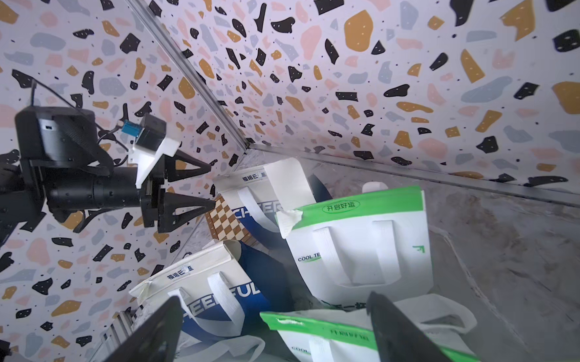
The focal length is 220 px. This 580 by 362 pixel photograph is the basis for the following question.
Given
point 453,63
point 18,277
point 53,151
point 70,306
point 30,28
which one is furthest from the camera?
point 70,306

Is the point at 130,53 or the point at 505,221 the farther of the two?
the point at 130,53

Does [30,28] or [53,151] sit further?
[30,28]

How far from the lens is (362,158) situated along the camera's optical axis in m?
0.67

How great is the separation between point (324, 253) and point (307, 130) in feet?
1.44

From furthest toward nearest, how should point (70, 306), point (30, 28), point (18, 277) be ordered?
point (70, 306) > point (18, 277) > point (30, 28)

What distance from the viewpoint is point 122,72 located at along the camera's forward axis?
608 millimetres

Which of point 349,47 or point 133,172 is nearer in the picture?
point 133,172

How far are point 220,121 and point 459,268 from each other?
2.734ft

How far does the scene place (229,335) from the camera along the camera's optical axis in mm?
407

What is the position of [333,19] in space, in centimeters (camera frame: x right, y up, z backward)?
(7.8, 27.5, -40.7)

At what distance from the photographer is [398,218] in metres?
0.29

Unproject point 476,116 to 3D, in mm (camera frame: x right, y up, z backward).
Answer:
(335, 108, -419)

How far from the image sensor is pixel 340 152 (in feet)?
2.30

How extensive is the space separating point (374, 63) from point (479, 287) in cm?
41.7

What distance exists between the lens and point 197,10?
1.755 feet

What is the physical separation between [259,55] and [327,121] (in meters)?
0.24

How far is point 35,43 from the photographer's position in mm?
478

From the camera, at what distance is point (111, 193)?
0.934ft

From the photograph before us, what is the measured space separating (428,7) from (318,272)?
16.15 inches

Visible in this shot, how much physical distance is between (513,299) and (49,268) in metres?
1.03

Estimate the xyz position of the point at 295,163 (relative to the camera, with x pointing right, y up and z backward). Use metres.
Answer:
(0.009, 0.027, -0.374)

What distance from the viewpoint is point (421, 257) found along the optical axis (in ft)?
1.01
